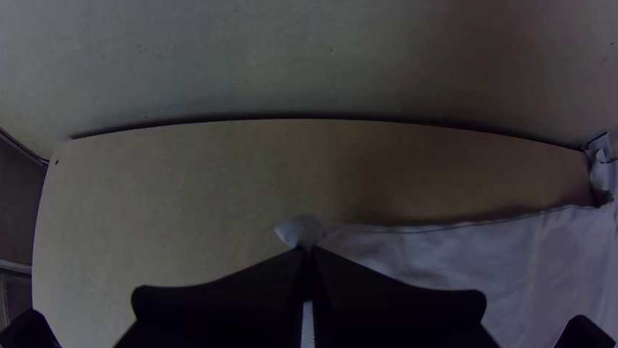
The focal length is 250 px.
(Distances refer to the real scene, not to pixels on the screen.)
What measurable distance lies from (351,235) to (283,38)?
0.436 feet

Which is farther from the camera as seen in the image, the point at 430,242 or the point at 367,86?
the point at 367,86

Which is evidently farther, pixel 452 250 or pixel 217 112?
pixel 217 112

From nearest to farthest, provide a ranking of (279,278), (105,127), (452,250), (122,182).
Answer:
(279,278) → (452,250) → (122,182) → (105,127)

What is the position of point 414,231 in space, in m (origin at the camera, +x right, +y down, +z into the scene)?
(0.071, 0.038, 0.159)

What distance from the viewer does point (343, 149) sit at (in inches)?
7.22

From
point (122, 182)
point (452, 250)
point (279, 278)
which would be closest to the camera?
point (279, 278)

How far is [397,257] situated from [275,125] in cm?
12.9

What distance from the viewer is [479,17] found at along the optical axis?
0.356 ft

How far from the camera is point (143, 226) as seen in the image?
6.32 inches

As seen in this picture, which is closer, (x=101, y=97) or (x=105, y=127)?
(x=101, y=97)

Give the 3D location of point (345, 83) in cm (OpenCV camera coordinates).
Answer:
(2.7, -6.8, 17.9)

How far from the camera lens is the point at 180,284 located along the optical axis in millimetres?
145

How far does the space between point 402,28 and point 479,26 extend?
0.06 m

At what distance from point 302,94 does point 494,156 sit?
0.589ft

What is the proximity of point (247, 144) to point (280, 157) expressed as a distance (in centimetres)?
2.8

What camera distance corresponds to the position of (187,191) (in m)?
0.17

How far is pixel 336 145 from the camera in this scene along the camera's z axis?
0.605 feet

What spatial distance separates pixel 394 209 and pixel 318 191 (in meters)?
0.05

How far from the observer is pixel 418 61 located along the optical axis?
0.504 feet

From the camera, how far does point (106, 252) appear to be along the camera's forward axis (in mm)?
151

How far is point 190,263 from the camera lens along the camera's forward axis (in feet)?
0.50

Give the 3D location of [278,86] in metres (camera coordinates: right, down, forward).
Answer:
(-0.023, -0.066, 0.183)
